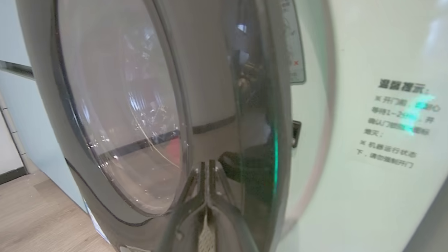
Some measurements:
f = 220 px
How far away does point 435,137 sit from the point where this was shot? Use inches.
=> 4.6
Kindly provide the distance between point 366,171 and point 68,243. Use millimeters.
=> 794
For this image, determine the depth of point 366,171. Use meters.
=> 0.140
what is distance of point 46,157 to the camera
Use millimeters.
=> 669
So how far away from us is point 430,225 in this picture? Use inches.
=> 5.2
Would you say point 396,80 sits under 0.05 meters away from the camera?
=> Nope.
